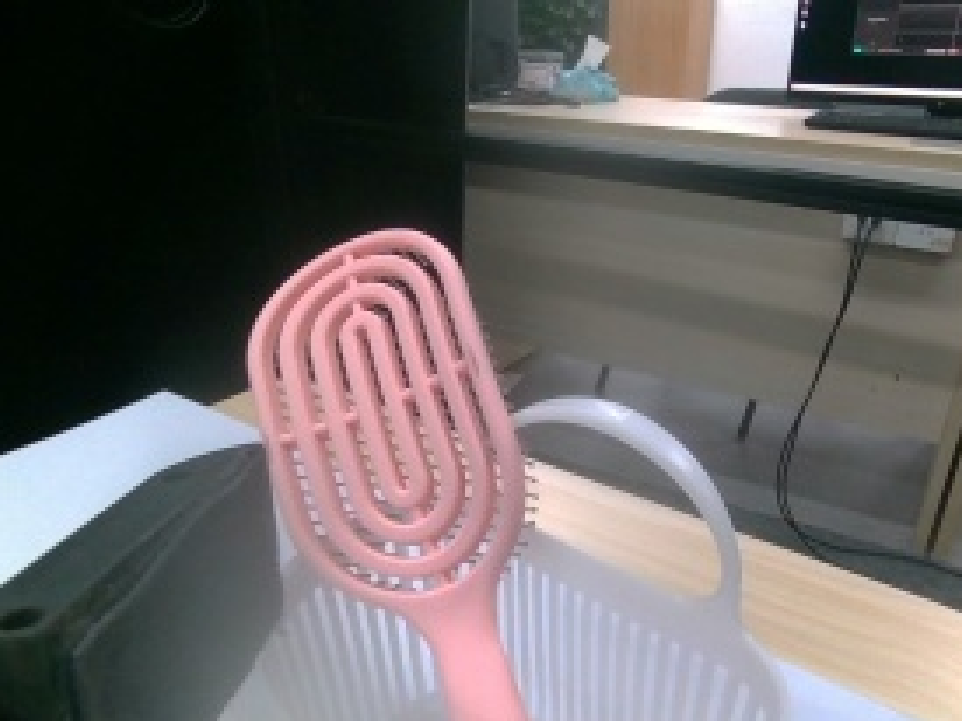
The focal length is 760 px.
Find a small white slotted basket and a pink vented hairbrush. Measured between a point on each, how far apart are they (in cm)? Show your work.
Small white slotted basket: at (652, 687), depth ≈ 21.9 cm
Pink vented hairbrush: at (390, 435), depth ≈ 22.0 cm
Difference in the image plane ≈ 10.5 cm
Depth difference = 22.0 - 21.9 = 0.1 cm
Straight-line distance = sqrt(difference in the image plane^2 + depth difference^2) = sqrt(10.5^2 + 0.1^2) = 10.5 cm
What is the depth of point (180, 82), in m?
1.26
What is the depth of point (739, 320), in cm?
146.7
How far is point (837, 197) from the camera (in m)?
0.91
